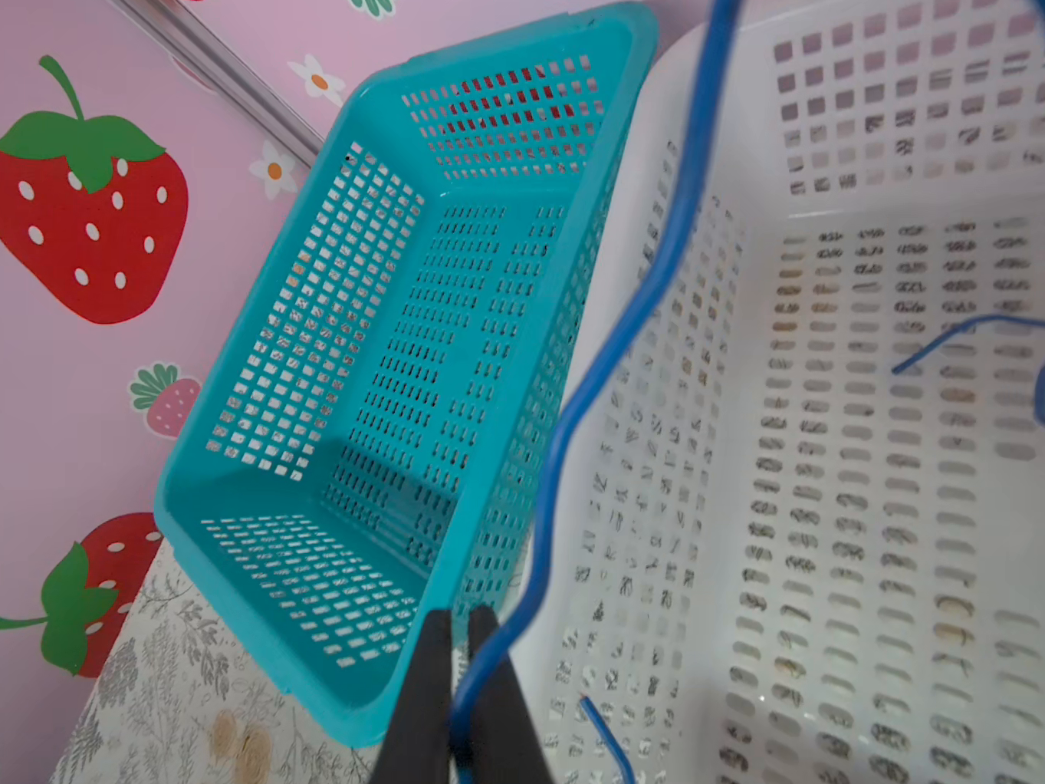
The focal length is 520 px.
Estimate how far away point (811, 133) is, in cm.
24.3
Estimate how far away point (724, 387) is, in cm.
25.3
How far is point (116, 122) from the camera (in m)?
0.503
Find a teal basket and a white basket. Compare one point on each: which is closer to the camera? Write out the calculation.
Teal basket: at (349, 481), depth ~ 39.7 cm
White basket: at (876, 605), depth ~ 19.9 cm
Depths: 19.9 < 39.7
Closer to the camera: white basket
